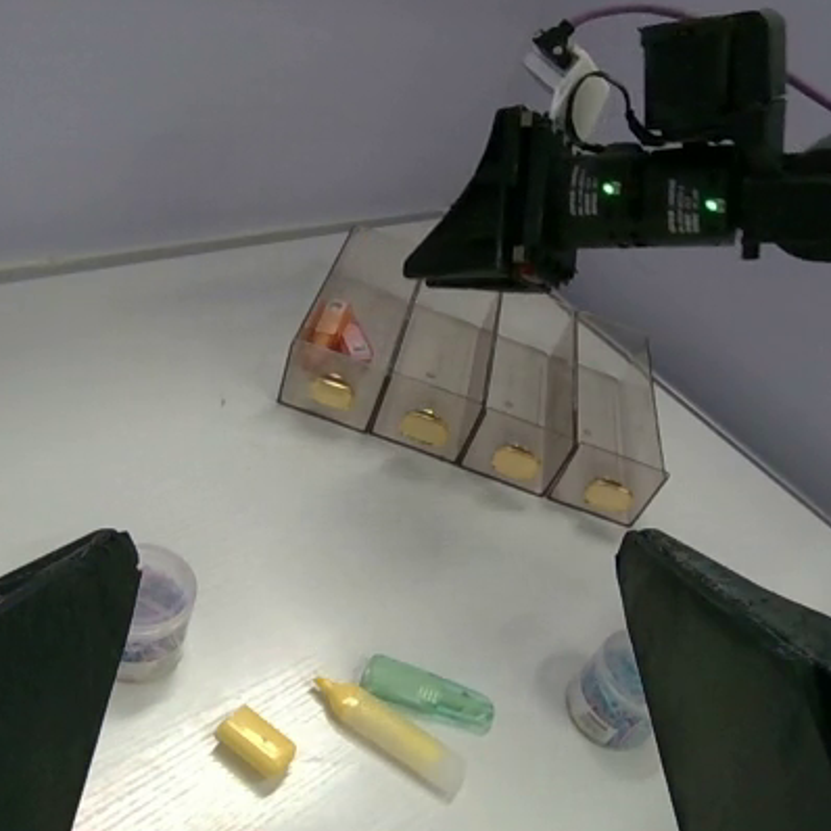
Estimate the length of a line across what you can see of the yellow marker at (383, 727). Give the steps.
Real span ≈ 10.3 cm
Edge pixels: (316, 679), (461, 782)
Apparent span = √((461 − 316)² + (782 − 679)²) = 178 px
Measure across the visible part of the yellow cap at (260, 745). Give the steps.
Real span ≈ 4.1 cm
Edge pixels: (227, 719), (286, 765)
Apparent span = √((286 − 227)² + (765 − 719)²) = 75 px
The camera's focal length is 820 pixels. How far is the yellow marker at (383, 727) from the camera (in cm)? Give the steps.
Depth = focal length × real span ÷ apparent span = 820 × 10.3 ÷ 178 = 47.4 cm
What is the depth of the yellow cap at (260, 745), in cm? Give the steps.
Depth = focal length × real span ÷ apparent span = 820 × 4.1 ÷ 75 = 44.8 cm
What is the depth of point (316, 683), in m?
0.486
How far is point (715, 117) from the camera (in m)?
0.416
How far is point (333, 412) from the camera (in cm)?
65.9
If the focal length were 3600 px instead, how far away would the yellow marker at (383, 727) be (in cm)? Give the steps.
Depth = focal length × real span ÷ apparent span = 3600 × 10.3 ÷ 178 = 208.3 cm
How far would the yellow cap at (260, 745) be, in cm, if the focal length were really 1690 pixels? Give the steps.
Depth = focal length × real span ÷ apparent span = 1690 × 4.1 ÷ 75 = 92.4 cm
